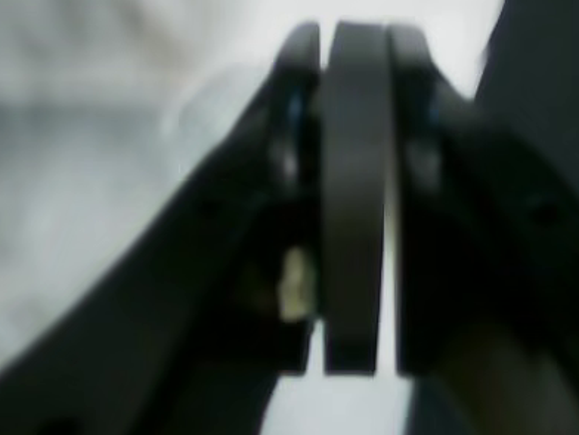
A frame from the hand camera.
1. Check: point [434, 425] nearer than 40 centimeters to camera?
yes
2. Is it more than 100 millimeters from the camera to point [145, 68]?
yes
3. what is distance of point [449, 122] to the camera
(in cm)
9.0 centimeters
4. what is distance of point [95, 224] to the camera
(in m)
0.193 meters
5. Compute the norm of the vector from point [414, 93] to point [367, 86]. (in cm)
0.6 centimeters
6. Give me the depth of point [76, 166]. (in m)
0.188 meters
